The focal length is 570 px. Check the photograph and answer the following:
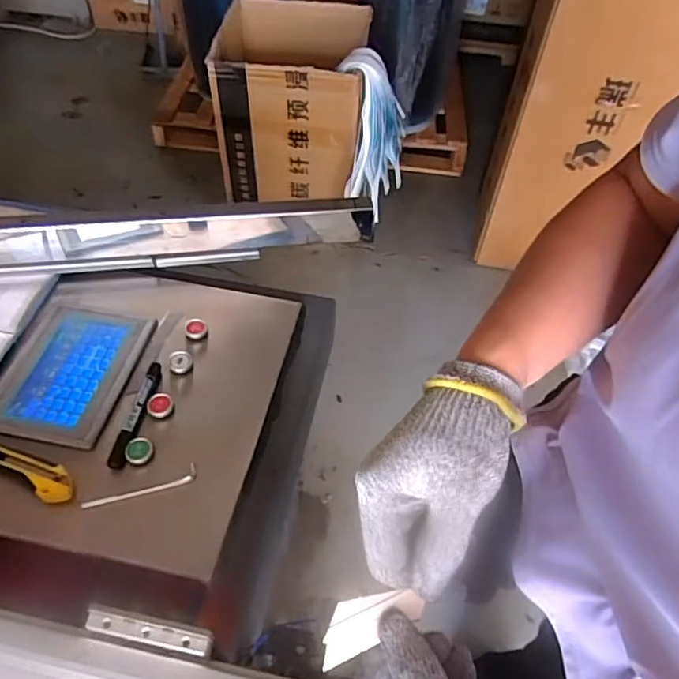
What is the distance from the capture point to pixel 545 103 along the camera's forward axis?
4.836 ft

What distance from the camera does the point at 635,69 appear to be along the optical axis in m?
1.410

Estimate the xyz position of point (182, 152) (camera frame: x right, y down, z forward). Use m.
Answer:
(-0.604, -0.720, 2.184)

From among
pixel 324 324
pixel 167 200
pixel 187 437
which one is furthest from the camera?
pixel 167 200

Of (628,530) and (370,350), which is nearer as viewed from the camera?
(628,530)

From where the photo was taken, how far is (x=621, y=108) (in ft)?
4.810

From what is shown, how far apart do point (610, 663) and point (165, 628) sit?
30.5 centimetres

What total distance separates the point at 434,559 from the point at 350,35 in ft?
6.519

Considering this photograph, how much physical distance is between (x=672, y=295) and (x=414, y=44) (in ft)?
6.262

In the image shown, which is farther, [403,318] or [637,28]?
[403,318]

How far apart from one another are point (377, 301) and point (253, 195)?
533 mm

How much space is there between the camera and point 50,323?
2.374ft

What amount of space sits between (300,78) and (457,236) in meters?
0.773

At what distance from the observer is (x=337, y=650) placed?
28.3 cm

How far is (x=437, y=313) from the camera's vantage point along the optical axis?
176.5cm

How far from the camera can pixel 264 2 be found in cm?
174.8

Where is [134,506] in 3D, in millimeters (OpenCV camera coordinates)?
(-213, 174, 589)

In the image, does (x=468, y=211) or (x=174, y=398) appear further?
(x=468, y=211)

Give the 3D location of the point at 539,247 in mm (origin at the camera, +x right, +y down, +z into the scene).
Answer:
(136, -63, 386)

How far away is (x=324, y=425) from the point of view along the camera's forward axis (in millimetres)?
1453

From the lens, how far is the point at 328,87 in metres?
1.571

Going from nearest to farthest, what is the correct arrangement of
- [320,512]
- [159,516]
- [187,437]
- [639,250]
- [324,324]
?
[639,250], [159,516], [187,437], [324,324], [320,512]

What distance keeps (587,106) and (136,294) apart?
1.274 m
